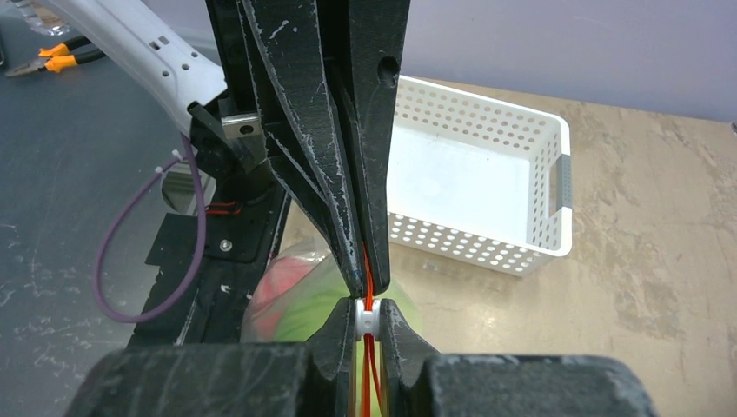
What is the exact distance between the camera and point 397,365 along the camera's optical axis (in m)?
0.079

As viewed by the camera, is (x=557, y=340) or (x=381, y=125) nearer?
(x=381, y=125)

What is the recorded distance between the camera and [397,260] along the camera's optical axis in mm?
452

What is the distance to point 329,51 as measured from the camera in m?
0.125

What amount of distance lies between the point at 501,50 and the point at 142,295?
60.8 centimetres

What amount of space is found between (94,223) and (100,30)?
0.705 ft

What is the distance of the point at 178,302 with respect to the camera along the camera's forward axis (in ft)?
1.292

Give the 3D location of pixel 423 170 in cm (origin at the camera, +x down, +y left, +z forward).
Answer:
(-5.9, -6.7, 52.5)

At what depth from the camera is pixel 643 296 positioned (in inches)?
18.05

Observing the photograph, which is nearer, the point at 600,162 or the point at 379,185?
the point at 379,185

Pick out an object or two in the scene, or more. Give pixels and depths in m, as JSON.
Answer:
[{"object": "zipper", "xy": [368, 321], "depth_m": 0.133}]

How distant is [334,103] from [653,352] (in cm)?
48.5

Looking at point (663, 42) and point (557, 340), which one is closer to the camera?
point (557, 340)

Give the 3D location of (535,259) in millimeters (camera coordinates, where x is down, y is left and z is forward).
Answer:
(49, -172, 404)

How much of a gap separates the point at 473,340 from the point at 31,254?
0.489 meters

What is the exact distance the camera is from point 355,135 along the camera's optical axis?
0.127 m

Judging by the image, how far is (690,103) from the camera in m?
0.647

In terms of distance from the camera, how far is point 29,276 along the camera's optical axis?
1.287ft
